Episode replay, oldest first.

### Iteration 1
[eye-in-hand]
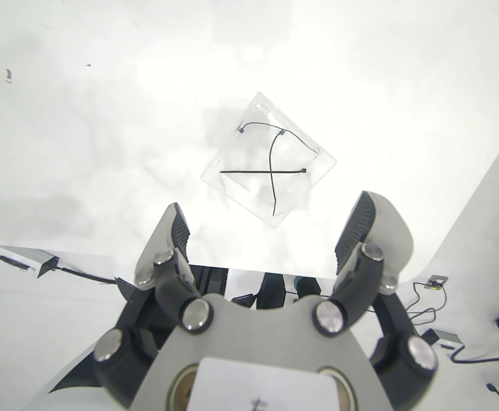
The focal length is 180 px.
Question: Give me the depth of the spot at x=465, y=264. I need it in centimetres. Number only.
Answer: 106.4

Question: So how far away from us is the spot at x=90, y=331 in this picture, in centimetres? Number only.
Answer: 153.0

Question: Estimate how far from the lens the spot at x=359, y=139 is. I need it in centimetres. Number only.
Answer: 18.2


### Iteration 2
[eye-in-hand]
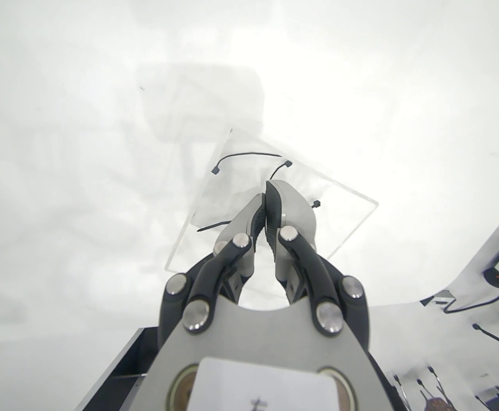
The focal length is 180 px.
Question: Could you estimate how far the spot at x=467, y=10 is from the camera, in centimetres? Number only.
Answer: 8.0

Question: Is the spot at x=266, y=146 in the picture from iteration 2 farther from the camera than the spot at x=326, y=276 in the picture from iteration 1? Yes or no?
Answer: No

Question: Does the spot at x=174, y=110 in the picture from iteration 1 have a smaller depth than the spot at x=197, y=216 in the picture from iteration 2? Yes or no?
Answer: No

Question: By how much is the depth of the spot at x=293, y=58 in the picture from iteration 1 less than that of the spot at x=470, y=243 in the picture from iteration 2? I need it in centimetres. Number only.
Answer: 3.8

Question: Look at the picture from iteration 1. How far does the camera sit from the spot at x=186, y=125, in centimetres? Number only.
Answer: 18.9

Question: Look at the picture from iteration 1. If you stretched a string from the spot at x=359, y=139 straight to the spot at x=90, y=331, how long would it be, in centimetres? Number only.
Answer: 215.0

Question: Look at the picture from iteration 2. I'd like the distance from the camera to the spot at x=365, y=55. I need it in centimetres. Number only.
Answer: 9.3

